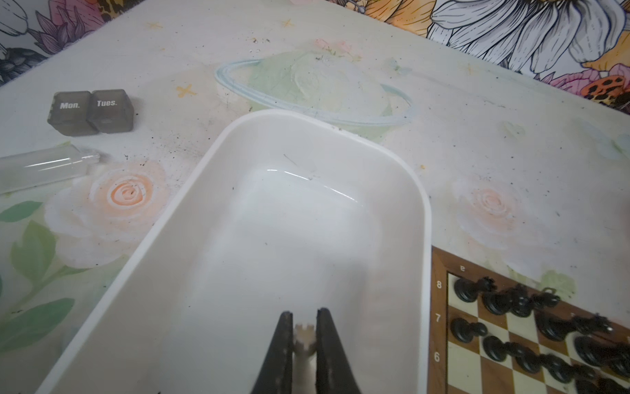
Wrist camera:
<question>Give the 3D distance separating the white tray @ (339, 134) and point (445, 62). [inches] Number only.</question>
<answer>14.0</answer>
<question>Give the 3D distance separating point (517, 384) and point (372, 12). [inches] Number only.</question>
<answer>22.5</answer>
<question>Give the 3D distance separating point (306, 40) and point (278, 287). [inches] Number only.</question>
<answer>13.9</answer>
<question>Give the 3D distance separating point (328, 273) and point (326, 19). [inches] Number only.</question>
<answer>16.5</answer>
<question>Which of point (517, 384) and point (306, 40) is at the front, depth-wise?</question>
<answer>point (517, 384)</answer>
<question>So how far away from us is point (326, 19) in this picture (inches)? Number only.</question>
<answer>16.3</answer>
